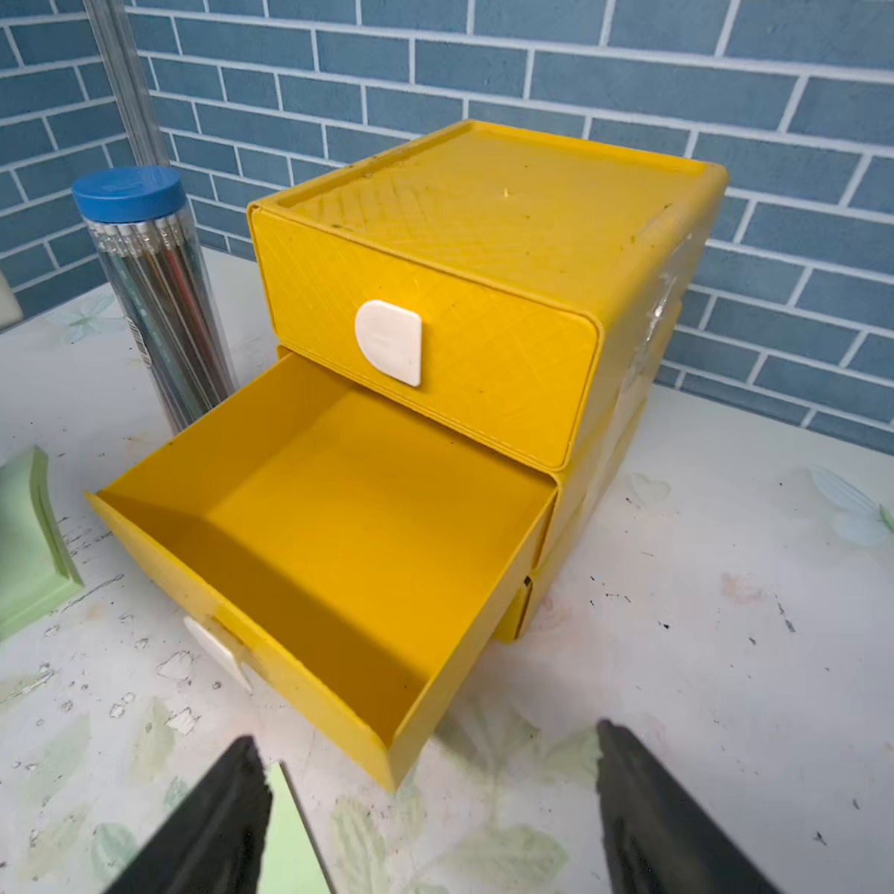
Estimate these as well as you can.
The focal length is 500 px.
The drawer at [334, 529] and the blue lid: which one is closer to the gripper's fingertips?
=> drawer
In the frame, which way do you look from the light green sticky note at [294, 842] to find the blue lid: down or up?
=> up
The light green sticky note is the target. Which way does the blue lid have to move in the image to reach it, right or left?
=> right
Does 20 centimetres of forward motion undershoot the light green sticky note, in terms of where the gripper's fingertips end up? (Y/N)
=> N
